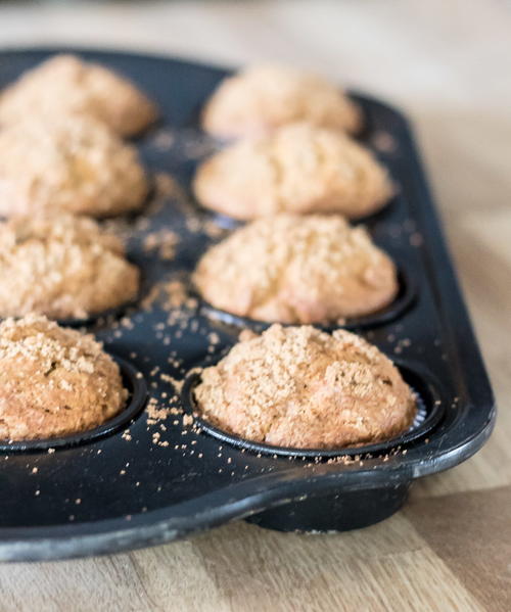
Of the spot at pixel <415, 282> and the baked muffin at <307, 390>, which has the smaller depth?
It looks like the baked muffin at <307, 390> is nearer.

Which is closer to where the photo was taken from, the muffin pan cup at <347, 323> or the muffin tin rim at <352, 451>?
That would be the muffin tin rim.

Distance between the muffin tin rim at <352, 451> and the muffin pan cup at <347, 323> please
Around 8.3 centimeters, point to point.

